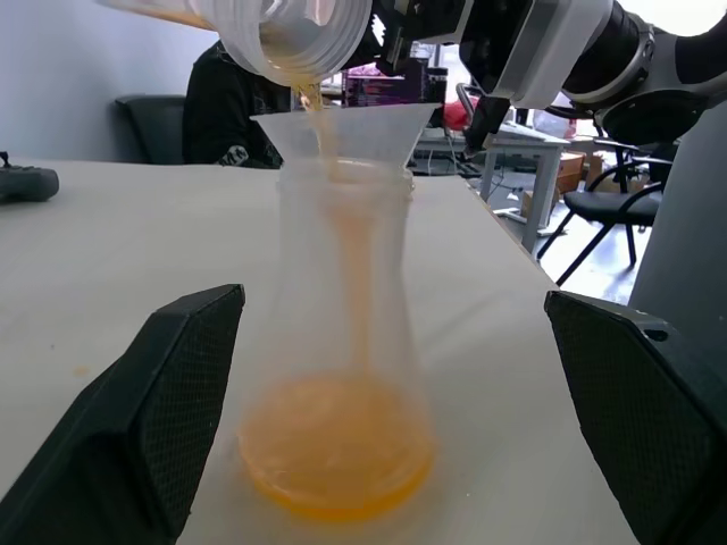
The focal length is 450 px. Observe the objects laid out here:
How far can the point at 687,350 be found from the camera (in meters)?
0.068

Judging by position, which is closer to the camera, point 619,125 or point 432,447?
point 432,447

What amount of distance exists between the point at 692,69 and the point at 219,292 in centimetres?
32.0

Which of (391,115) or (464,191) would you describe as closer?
(391,115)

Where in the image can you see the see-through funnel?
(340, 131)

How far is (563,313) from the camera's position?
0.097m

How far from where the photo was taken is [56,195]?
560 mm

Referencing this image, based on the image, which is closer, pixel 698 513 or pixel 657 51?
pixel 698 513

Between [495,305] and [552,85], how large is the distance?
19.2cm

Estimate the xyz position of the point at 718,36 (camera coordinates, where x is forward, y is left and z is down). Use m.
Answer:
(0.262, -0.212, -0.141)

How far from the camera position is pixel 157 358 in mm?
65

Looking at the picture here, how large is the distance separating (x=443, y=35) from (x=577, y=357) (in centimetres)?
14.7

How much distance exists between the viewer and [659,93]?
0.904 feet

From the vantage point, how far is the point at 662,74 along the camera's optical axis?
0.893 feet

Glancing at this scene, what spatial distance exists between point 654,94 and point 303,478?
11.84 inches

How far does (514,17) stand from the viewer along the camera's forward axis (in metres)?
0.168

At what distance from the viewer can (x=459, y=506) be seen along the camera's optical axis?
0.572ft

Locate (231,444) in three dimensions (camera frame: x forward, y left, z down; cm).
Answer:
(19.5, 5.7, 7.5)
